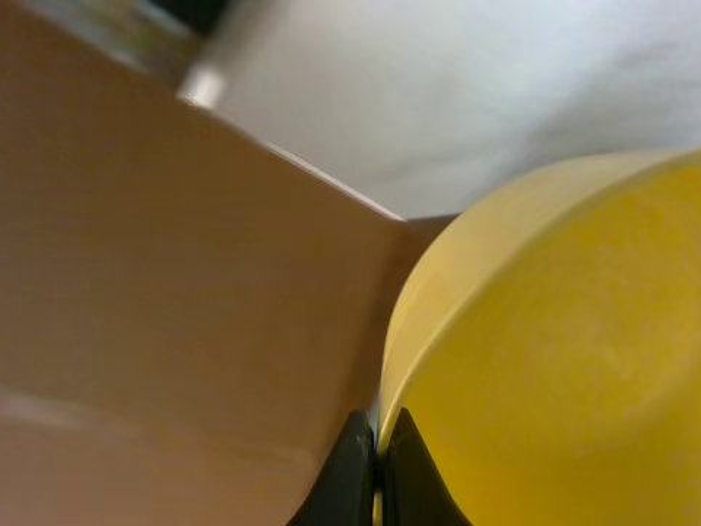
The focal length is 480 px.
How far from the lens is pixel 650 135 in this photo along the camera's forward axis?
37.5cm

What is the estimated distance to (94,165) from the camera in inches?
24.02

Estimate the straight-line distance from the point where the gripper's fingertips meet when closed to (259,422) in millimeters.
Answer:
658

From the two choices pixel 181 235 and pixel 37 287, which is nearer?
pixel 37 287

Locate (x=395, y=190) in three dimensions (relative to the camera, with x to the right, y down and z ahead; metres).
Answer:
(0.069, -0.110, 0.718)

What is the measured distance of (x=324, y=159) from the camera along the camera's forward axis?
71.4 cm

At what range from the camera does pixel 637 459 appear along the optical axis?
0.142m

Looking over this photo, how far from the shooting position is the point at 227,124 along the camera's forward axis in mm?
694

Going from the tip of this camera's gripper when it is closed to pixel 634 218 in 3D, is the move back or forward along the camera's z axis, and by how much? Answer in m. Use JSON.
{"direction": "forward", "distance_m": 0.027}

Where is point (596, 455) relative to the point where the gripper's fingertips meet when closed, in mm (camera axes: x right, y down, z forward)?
(73, 28, 52)

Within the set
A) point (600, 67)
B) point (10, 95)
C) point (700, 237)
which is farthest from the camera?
point (10, 95)

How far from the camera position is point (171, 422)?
652 millimetres

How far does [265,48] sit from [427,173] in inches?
9.71

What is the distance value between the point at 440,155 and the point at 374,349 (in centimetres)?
37.3

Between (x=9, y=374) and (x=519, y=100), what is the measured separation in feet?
2.028

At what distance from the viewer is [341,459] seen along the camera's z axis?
2.81 inches

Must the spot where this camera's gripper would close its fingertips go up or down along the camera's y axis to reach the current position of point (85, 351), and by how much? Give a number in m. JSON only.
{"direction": "down", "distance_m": 0.074}

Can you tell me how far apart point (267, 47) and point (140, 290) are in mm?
348

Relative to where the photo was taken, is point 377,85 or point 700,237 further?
point 377,85

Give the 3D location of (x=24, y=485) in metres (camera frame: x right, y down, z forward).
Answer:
(-0.374, 0.256, 0.569)

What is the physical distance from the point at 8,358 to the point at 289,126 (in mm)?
431

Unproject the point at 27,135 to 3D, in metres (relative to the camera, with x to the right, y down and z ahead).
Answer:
(-0.374, -0.148, 0.575)

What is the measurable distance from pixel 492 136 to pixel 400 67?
11.8 centimetres

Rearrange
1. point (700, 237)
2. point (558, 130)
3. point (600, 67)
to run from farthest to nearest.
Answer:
point (558, 130) → point (600, 67) → point (700, 237)

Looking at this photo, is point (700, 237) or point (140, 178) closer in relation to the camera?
point (700, 237)

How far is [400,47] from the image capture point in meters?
0.407

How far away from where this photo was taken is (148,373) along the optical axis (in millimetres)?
639
